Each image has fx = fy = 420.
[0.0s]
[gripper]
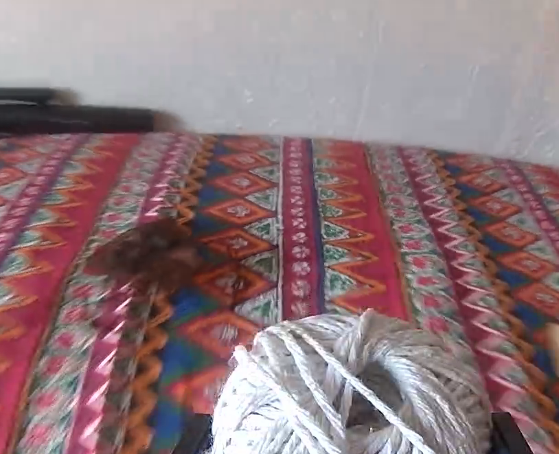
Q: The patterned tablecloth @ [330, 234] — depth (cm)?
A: 33 centimeters
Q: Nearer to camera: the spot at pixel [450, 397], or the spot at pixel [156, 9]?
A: the spot at pixel [450, 397]
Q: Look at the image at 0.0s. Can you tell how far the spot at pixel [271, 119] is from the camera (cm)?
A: 55 centimeters
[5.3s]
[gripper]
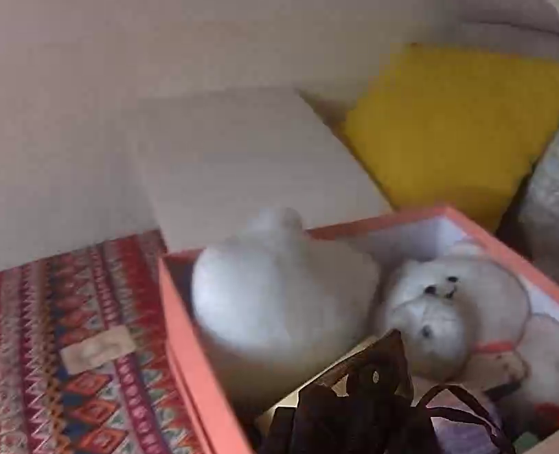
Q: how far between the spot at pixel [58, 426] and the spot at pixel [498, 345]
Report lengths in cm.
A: 43 centimeters
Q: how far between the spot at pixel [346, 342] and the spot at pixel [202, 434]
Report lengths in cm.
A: 15 centimeters
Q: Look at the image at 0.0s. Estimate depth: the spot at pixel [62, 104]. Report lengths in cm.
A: 54 centimeters
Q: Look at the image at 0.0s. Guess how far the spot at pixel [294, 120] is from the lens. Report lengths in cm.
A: 55 centimeters
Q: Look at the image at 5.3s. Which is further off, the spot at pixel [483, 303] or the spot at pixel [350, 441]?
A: the spot at pixel [483, 303]
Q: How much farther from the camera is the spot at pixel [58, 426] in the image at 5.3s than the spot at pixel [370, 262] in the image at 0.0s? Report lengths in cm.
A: 6 centimeters
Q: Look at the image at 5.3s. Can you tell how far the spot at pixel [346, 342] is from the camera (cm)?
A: 34 centimeters
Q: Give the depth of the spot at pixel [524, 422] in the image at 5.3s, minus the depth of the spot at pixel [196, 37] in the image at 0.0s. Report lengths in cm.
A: -23 centimeters
